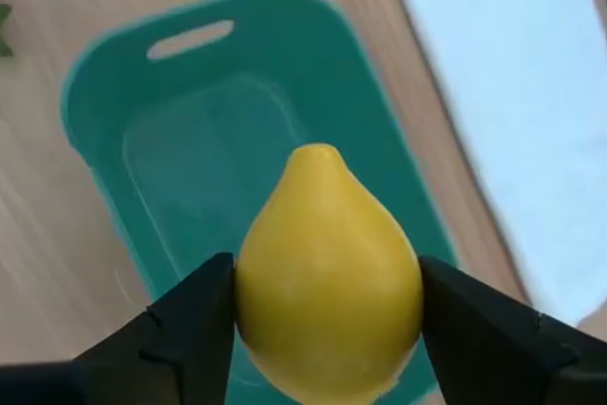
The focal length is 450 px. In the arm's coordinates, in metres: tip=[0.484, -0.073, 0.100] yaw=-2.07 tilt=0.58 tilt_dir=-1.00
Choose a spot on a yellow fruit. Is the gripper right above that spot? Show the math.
Yellow fruit: at (327, 267)
Where the gripper would land: (337, 281)
Error right in the image ≈ -0.009 m
Error up in the image ≈ 0.003 m
Image right, in the arm's axes = (cos(yaw), sin(yaw)) = (cos(-2.07), sin(-2.07)) = (-0.479, -0.878)
Image up, in the arm's axes = (-sin(yaw), cos(yaw)) = (0.878, -0.479)
Move = error right * image right + error up * image up = -0.009 * (-0.479, -0.878) + 0.003 * (0.878, -0.479) = (0.007, 0.006) m
Target = tip + move = (0.484, -0.073) + (0.007, 0.006) = (0.491, -0.067) m
Length of the move = sqrt(0.007^2 + 0.006^2) = 0.009 m
Lined up (within 0.02 m)? 0.009 < 0.02, so yes
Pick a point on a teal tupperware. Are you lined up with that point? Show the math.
Teal tupperware: at (187, 122)
Where the gripper would land: (337, 281)
Error right in the image ≈ -0.032 m
Error up in the image ≈ 0.068 m
Image right, in the arm's axes = (cos(yaw), sin(yaw)) = (cos(-2.07), sin(-2.07)) = (-0.479, -0.878)
Image up, in the arm's axes = (-sin(yaw), cos(yaw)) = (0.878, -0.479)
Move = error right * image right + error up * image up = -0.032 * (-0.479, -0.878) + 0.068 * (0.878, -0.479) = (0.075, -0.004) m
Target = tip + move = (0.484, -0.073) + (0.075, -0.004) = (0.559, -0.077) m
Length of the move = sqrt(0.075^2 + (-0.004)^2) = 0.075 m
Lined up (within 0.02 m)? 0.075 >= 0.02, so no
